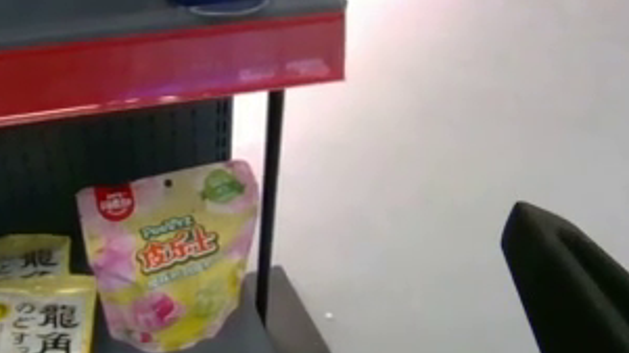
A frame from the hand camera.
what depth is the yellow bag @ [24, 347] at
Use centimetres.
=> Approximately 65.8 centimetres
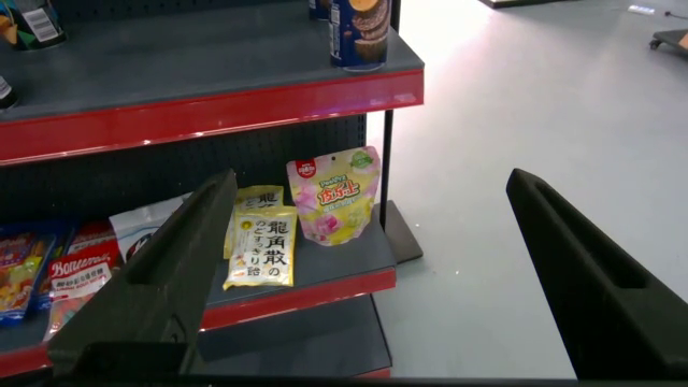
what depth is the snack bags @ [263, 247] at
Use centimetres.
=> Approximately 71.3 centimetres
